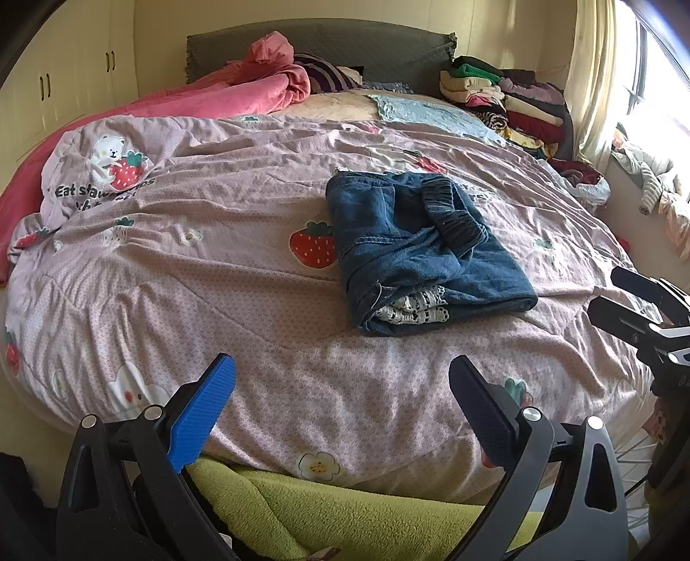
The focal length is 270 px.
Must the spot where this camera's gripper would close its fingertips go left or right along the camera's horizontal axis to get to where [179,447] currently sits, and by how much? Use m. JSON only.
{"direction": "left", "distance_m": 0.048}

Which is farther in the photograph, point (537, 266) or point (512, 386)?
point (537, 266)

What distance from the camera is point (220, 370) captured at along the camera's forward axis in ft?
0.305

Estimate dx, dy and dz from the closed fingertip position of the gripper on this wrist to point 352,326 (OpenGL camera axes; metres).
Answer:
(0.007, 0.003, -0.069)

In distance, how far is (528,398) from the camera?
0.166m

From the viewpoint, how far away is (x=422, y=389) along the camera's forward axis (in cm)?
17.5

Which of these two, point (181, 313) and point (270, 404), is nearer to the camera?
point (270, 404)

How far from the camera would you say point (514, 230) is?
31.3 centimetres

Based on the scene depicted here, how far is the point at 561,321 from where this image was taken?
0.683 feet

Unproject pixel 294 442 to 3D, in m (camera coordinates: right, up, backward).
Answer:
(-0.033, -0.108, -0.158)

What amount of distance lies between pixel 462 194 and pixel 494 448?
0.311m

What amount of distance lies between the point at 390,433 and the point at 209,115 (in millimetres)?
759

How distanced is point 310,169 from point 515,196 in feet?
1.223

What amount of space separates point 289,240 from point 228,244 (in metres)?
0.065

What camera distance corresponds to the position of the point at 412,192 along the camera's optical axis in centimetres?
25.2

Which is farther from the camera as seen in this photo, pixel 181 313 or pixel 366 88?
pixel 366 88

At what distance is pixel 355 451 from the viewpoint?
0.156m

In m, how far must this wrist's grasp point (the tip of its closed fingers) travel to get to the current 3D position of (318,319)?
0.074

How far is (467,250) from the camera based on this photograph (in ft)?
0.665

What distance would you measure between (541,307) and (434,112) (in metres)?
1.129

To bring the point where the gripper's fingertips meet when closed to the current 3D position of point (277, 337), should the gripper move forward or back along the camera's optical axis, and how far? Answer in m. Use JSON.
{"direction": "forward", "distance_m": 0.062}

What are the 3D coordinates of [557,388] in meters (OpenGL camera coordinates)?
(0.196, -0.094, -0.168)

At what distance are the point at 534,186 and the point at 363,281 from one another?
49.3cm

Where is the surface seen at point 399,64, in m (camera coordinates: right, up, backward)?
(0.425, 1.626, -1.429)

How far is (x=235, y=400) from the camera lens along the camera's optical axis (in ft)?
0.543

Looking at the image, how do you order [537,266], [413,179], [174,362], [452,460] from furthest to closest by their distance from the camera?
[413,179], [537,266], [174,362], [452,460]

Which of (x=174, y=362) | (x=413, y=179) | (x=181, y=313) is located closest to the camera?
(x=174, y=362)
